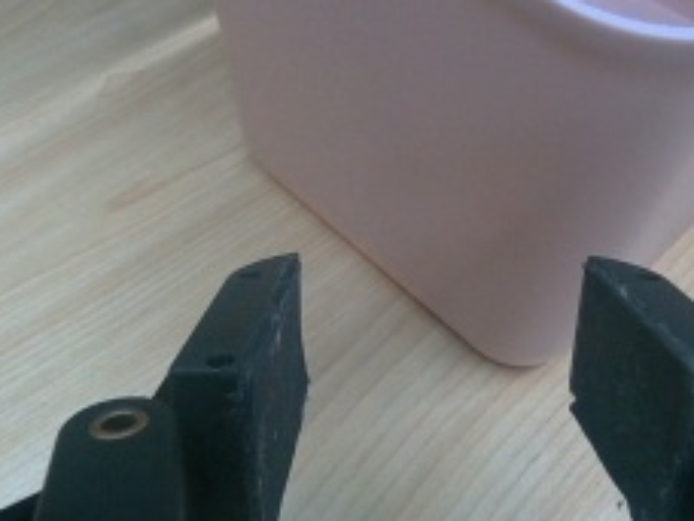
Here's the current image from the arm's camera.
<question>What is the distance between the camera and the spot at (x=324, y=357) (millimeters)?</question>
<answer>Estimated at 210mm.</answer>
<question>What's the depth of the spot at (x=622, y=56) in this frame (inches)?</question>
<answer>About 4.2in from the camera.</answer>
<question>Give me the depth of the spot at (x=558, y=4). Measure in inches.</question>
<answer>It's about 4.3in away.</answer>
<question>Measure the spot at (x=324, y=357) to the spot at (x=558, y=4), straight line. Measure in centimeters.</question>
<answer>My estimate is 13.2cm.</answer>
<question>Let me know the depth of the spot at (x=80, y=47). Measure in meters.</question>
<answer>0.300m from the camera.</answer>
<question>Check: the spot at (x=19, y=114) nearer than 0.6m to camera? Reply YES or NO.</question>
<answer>YES</answer>
